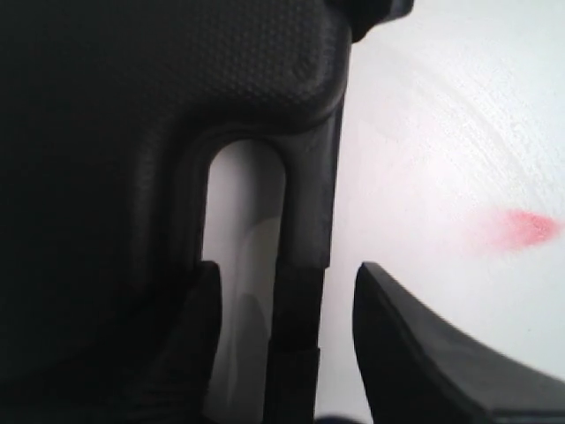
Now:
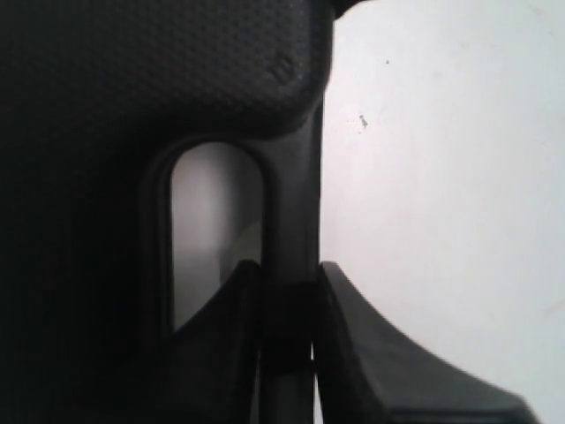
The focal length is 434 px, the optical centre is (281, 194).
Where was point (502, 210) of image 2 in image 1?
out of view
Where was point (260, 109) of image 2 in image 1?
moved
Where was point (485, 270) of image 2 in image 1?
out of view
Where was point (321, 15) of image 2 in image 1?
moved
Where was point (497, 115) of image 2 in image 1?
out of view
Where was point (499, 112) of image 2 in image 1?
out of view
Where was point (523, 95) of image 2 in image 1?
out of view
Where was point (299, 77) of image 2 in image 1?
moved
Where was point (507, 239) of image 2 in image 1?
out of view
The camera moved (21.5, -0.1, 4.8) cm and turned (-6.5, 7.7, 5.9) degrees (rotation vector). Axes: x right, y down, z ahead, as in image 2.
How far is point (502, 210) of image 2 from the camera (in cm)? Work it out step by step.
Same point in image 1: out of view, so can't triangulate
Depth: about 15.2 cm
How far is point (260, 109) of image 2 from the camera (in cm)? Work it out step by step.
Same point in image 1: it moved, so can't triangulate
Depth: about 9.0 cm
